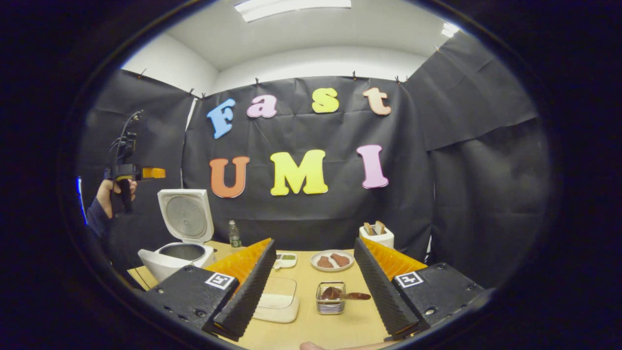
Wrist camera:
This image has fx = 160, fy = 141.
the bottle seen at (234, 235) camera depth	0.708 metres
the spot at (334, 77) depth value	1.065 metres
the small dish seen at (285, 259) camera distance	0.660 metres
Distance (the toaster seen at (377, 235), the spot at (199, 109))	1.657 metres
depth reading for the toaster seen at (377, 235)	0.555 metres
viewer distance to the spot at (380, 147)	0.952 metres
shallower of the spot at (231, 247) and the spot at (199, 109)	the spot at (231, 247)
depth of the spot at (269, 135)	1.046 metres
